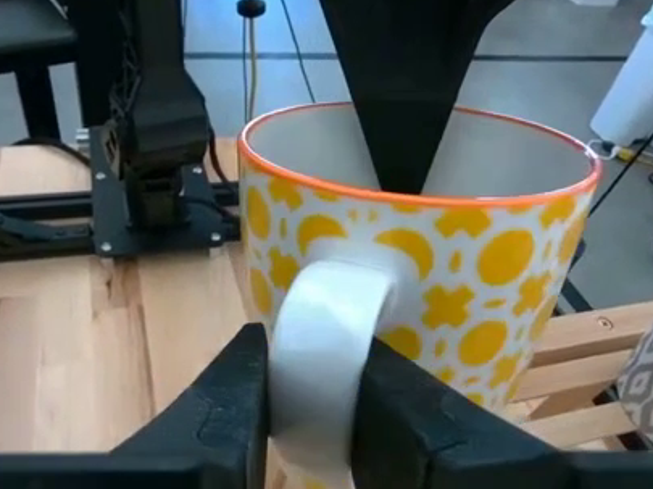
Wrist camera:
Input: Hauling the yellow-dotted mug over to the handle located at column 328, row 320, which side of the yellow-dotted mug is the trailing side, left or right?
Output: Right
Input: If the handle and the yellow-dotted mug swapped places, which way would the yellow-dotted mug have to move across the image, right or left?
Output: Left
